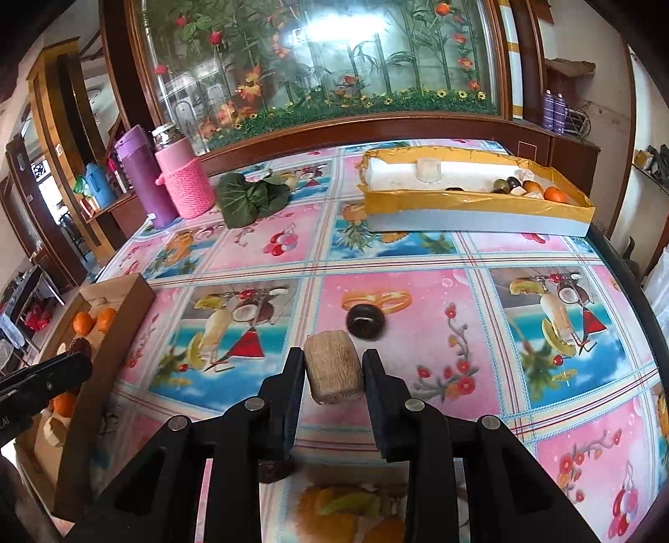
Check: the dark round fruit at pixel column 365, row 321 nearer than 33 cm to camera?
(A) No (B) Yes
B
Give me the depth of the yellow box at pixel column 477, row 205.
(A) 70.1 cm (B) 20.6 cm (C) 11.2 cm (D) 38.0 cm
B
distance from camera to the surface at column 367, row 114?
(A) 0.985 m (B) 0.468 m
A
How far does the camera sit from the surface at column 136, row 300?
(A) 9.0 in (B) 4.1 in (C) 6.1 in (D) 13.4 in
A
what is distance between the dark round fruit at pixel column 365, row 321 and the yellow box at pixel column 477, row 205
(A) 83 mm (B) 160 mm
B
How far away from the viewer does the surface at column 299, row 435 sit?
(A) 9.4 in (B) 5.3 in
B
